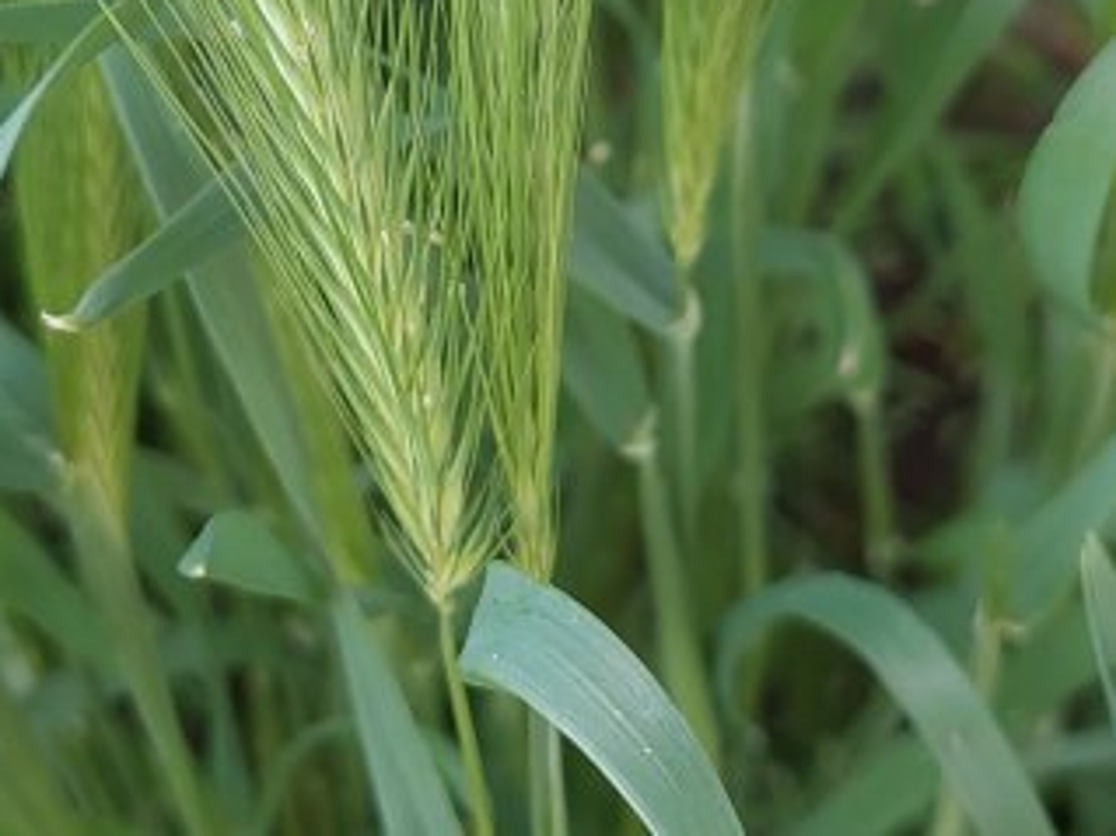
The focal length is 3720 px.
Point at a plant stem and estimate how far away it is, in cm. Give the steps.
Location: (750, 358)
Endpoints: (743, 99), (753, 592)
Span in pixels = sqrt((753 - 743)^2 + (592 - 99)^2) = 493 px
Actual span: about 5.0 cm
Distance = focal length * actual span / span in pixels = 3720 * 5.0 / 493 = 37.7 cm
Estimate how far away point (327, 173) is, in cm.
25.5
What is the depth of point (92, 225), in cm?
31.1
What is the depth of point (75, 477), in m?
0.323
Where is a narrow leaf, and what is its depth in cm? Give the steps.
Location: (162, 257)
Endpoints: (57, 330), (236, 208)
Span in pixels = sqrt((236 - 57)^2 + (330 - 208)^2) = 217 px
Actual span: about 1.7 cm
Distance = focal length * actual span / span in pixels = 3720 * 1.7 / 217 = 29.1 cm
